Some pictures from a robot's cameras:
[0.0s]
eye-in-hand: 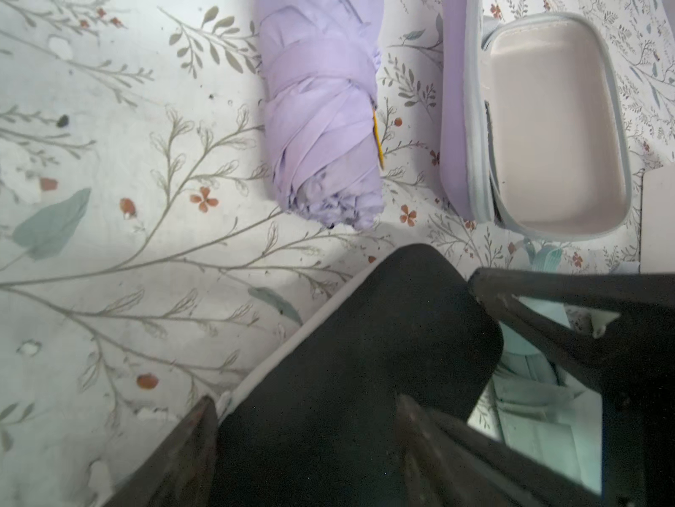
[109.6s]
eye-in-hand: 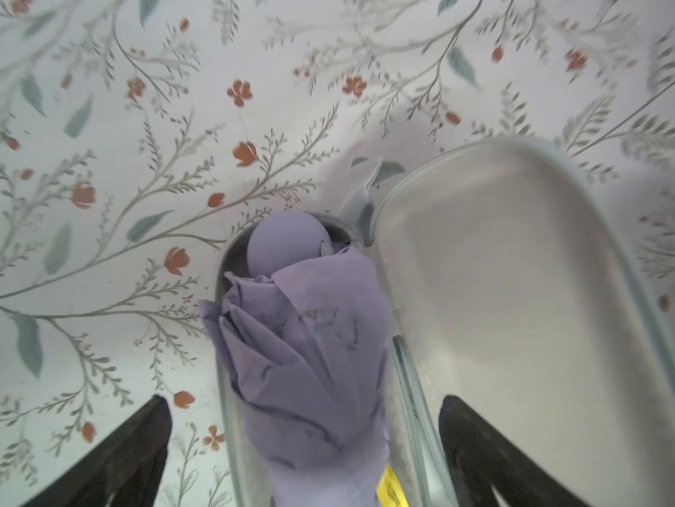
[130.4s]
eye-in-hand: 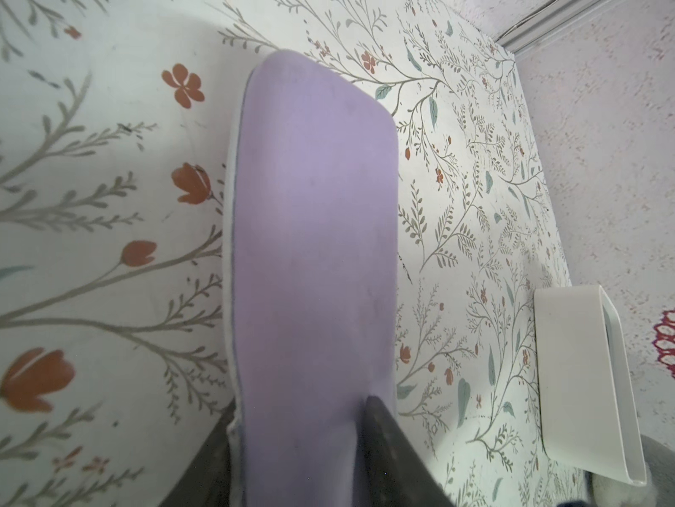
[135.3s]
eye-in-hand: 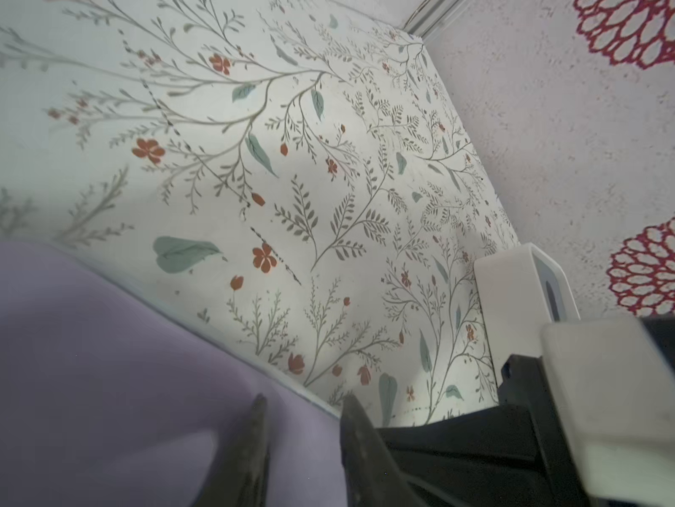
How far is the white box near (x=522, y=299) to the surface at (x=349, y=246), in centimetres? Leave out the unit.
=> 20.3
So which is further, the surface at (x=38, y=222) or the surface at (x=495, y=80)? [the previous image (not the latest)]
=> surface at (x=495, y=80)
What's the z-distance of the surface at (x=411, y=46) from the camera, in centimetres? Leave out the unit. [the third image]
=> 26.1
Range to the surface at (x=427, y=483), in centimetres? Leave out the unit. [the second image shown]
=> 14.3
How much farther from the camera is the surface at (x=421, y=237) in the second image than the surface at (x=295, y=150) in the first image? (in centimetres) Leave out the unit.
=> 3.9
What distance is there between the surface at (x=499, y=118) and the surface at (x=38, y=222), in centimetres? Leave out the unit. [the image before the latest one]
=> 47.3
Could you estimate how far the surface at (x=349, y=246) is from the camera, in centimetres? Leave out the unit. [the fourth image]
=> 22.4
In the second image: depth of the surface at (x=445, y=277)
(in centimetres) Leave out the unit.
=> 15.6
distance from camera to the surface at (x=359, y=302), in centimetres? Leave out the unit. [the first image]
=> 14.8
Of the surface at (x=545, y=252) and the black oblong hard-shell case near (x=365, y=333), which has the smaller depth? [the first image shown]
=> black oblong hard-shell case near (x=365, y=333)
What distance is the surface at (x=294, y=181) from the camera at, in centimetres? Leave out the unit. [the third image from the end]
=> 16.1
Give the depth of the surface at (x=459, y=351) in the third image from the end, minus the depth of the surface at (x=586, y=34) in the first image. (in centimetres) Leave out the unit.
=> -9.2
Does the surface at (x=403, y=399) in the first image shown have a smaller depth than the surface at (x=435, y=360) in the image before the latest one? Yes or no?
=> Yes
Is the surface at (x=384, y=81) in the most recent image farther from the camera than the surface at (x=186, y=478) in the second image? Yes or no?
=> Yes
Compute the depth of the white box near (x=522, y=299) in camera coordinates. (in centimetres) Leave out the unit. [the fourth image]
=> 30.8
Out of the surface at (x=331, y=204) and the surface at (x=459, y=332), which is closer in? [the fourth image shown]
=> surface at (x=331, y=204)
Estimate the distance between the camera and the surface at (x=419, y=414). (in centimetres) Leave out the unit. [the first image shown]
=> 8.4
